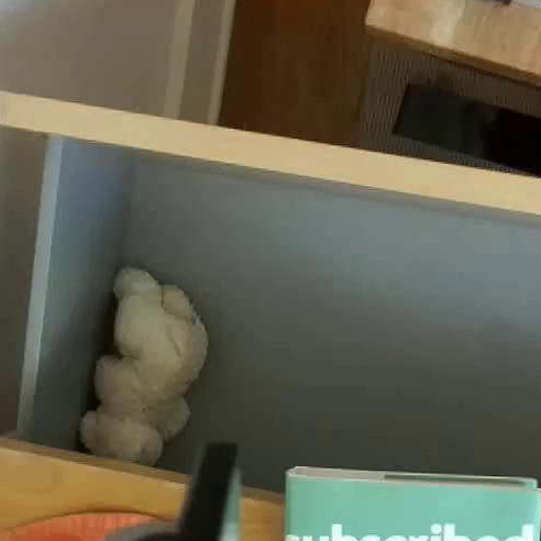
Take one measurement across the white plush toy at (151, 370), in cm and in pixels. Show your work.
True span: about 8.6 cm
Opposite edges: (101, 358), (193, 380)
Span in the image = sqrt((193 - 101)^2 + (380 - 358)^2) = 95 px
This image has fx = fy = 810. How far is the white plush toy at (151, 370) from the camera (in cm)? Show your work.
Distance = focal length * true span / span in the image = 810 * 8.6 / 95 = 73.3 cm
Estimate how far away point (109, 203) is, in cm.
71.2
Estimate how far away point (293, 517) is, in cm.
51.6
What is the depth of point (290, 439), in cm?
78.8
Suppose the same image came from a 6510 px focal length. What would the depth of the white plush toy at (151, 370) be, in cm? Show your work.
Distance = focal length * true span / span in the image = 6510 * 8.6 / 95 = 589.3 cm
